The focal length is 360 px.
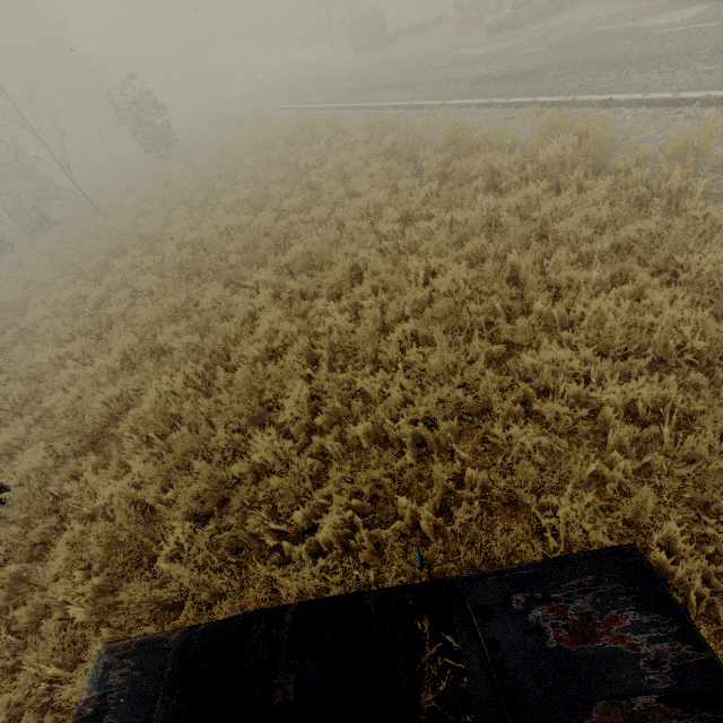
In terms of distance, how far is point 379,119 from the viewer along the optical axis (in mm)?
13266

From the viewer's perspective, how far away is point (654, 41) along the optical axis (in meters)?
9.23

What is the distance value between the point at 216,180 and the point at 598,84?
46.5ft

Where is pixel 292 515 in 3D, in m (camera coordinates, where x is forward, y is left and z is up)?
(4.08, 0.78, -1.74)

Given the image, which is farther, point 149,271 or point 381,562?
point 149,271

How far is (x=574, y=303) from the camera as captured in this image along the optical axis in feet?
15.1

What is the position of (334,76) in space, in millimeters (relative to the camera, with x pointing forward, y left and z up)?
(26328, 1933, 20775)

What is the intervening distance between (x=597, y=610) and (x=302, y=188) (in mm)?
12449

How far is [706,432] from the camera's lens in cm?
313

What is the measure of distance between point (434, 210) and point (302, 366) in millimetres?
4254

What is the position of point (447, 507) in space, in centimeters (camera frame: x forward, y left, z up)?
(361, -86, -146)

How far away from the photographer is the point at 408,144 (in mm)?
9672

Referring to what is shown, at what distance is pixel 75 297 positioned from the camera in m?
11.3

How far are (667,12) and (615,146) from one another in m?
8.79

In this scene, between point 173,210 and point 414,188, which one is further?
point 173,210

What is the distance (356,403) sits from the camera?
4781 mm

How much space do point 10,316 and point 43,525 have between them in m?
9.74

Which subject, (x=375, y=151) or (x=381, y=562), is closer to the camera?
(x=381, y=562)

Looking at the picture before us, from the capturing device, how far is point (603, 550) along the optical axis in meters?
2.28

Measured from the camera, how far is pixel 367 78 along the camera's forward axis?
20562 mm

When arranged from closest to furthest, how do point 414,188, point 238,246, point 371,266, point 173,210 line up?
1. point 371,266
2. point 414,188
3. point 238,246
4. point 173,210

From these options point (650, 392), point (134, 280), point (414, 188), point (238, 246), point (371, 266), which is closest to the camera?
point (650, 392)
